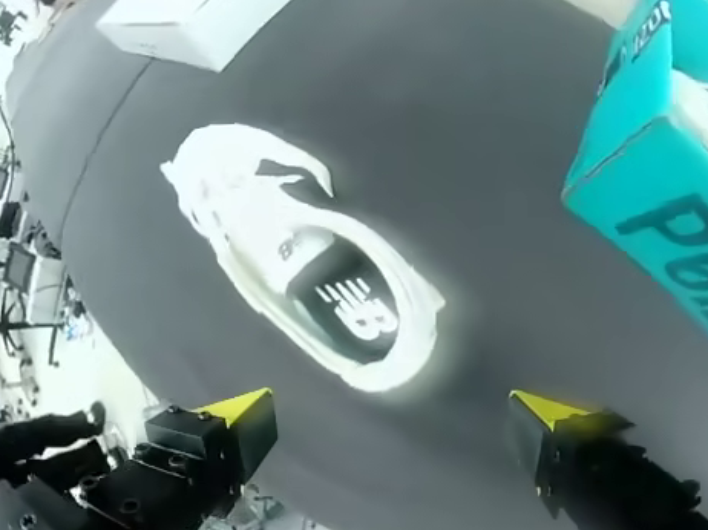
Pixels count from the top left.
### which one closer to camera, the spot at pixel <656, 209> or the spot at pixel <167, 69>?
the spot at pixel <656, 209>

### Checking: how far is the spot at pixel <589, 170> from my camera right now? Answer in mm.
about 182 millimeters

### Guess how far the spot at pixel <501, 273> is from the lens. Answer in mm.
about 247 millimeters

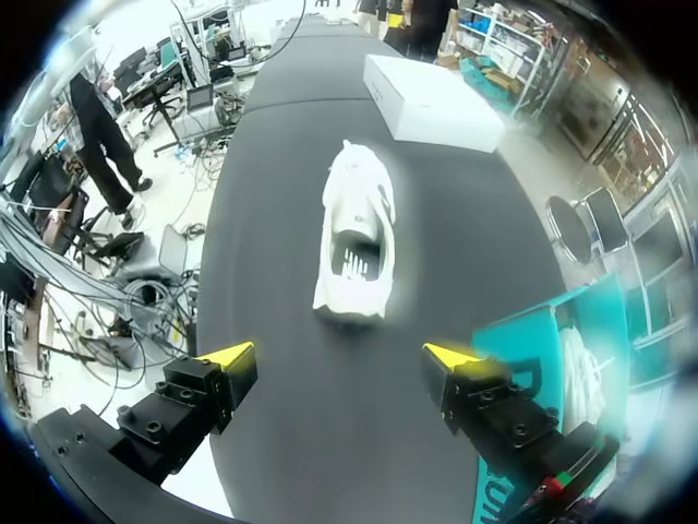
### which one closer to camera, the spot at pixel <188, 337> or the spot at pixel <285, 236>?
the spot at pixel <285, 236>

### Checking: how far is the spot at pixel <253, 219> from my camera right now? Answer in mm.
about 354 millimeters

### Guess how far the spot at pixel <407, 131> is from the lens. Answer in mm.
about 422 millimeters

